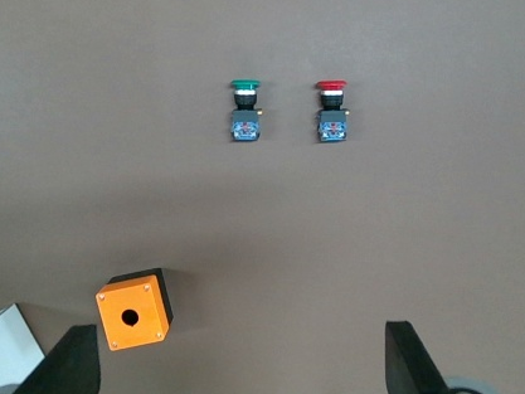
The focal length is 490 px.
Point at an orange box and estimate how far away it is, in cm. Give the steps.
Location: (134, 302)
Edge pixels: (127, 275), (142, 344)
Apparent span = √((142 - 127)² + (344 - 275)²) = 71 px
Real span ≈ 9.1 cm
Distance from the camera = focal length · real span / apparent span = 490 · 9.1 / 71 = 62.8 cm
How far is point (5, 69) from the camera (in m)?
0.643
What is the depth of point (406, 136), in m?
0.654
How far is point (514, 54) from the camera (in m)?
0.642
